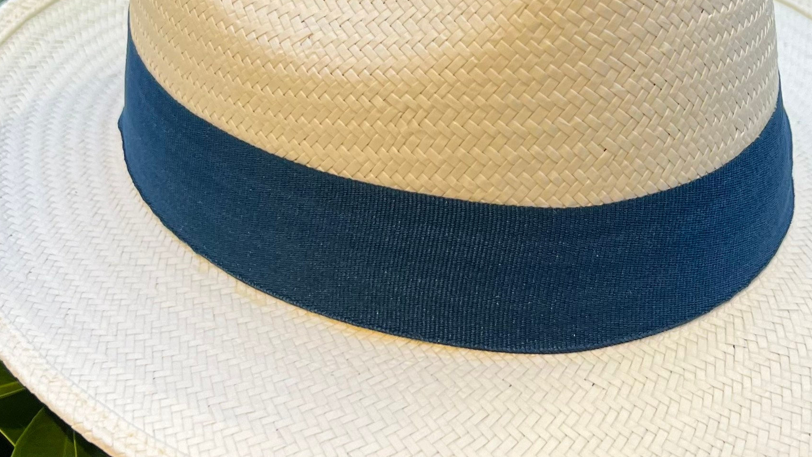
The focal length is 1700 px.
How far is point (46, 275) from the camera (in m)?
0.496
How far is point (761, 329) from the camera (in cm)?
50.5
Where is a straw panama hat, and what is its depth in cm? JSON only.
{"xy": [463, 168], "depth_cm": 46.4}
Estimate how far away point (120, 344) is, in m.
0.473
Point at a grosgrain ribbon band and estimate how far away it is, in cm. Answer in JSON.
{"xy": [459, 241], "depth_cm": 47.0}
